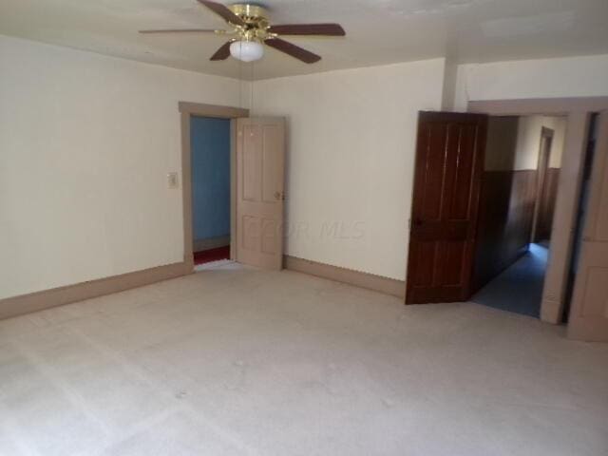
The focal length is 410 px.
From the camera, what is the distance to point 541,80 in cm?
384

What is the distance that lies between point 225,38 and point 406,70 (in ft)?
6.20

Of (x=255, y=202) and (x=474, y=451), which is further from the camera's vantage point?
(x=255, y=202)

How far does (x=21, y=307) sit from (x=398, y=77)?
4.34 m

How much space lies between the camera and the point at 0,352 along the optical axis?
3113 millimetres

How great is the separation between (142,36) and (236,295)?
2642 millimetres

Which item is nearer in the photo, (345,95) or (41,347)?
(41,347)

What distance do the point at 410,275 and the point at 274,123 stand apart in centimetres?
252

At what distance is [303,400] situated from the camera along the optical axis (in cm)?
263

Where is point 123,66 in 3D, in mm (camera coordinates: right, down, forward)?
(-1880, -1681, 4273)

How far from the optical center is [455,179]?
165 inches

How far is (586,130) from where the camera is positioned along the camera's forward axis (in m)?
3.67

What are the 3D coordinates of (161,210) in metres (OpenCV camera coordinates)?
(-1.68, -0.21, 4.85)

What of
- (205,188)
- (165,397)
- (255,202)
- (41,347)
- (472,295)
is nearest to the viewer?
(165,397)

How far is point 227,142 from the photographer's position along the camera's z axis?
6730mm

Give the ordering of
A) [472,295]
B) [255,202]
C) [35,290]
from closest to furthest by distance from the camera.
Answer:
[35,290] < [472,295] < [255,202]

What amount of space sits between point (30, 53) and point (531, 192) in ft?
22.2

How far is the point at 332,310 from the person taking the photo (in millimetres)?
4160

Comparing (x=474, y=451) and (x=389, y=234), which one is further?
(x=389, y=234)

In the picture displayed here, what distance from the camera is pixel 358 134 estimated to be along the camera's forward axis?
184 inches

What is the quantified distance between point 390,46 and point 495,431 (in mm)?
3017

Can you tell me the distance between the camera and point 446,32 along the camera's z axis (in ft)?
10.2

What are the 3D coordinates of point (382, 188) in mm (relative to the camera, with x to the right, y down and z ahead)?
(877, -441, 4582)
